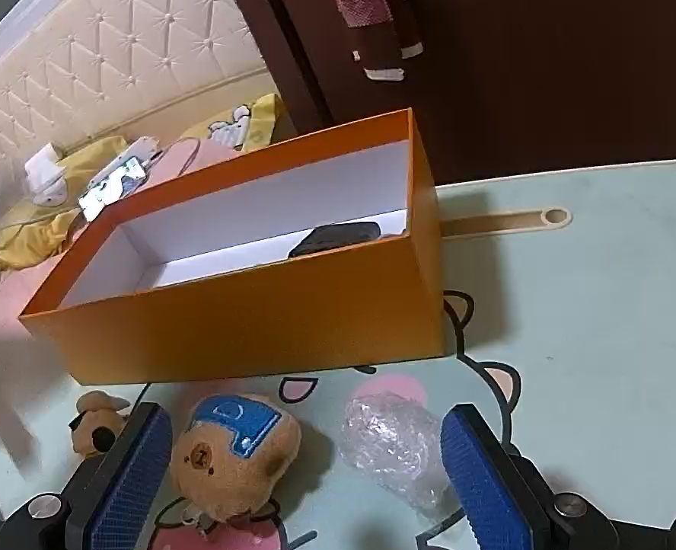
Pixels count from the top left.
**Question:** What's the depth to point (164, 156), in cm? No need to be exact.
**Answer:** 86 centimetres, roughly.

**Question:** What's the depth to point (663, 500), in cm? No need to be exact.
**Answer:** Roughly 12 centimetres from the viewpoint.

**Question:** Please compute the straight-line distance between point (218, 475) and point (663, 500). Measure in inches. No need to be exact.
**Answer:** I'd say 6 inches.

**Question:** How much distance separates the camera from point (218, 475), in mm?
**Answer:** Around 160 millimetres.

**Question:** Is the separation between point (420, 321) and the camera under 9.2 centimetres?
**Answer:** No

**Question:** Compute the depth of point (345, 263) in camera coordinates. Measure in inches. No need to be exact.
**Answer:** Somewhere near 7 inches.

